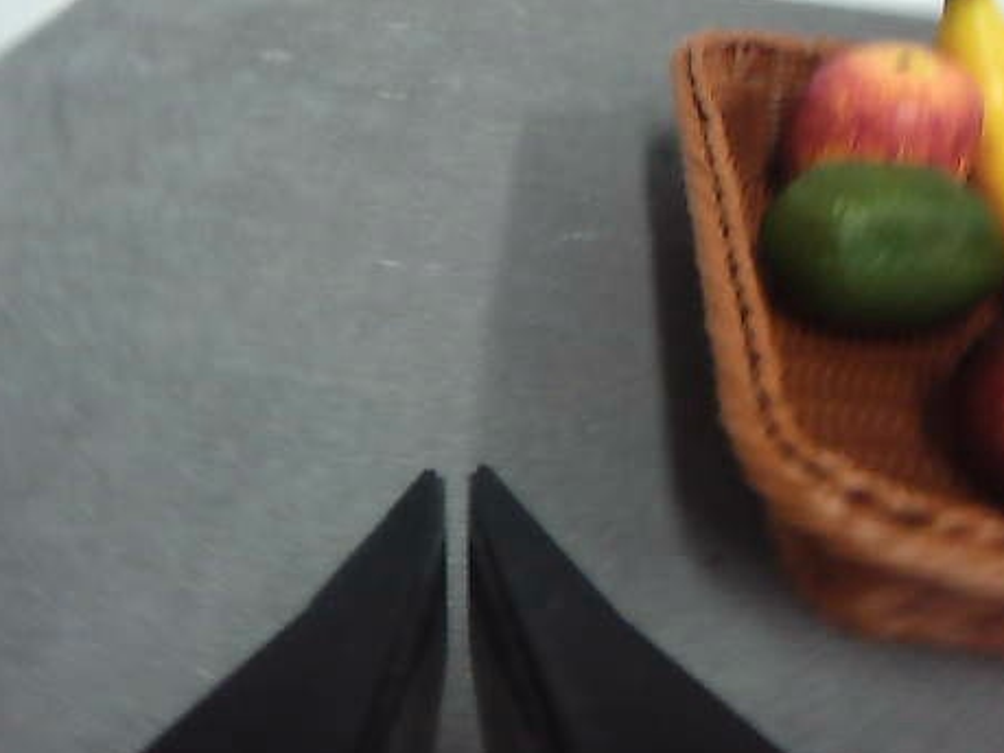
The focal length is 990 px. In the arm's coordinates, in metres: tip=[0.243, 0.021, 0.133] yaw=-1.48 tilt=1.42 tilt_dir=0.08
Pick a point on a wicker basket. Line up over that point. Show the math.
Wicker basket: pixel (738, 368)
Where the gripper would land: below the picture
Error right in the picture ≈ 0.072 m
Error up in the picture ≈ 0.106 m
Picture right, in the arm's axes = (cos(yaw), sin(yaw)) = (cos(-1.48), sin(-1.48)) = (0.091, -0.996)
Picture up, in the arm's axes = (-sin(yaw), cos(yaw)) = (0.996, 0.091)
Move = error right × picture right + error up × picture up = 0.072 × (0.091, -0.996) + 0.106 × (0.996, 0.091) = (0.112, -0.062) m
Goal = tip + move = (0.243, 0.021) + (0.112, -0.062) = (0.355, -0.041) m
Distance to move = √(0.112² + (-0.062)²) = 0.128 m
Lined up already (within 0.02 m)? 0.128 ≥ 0.02, so no
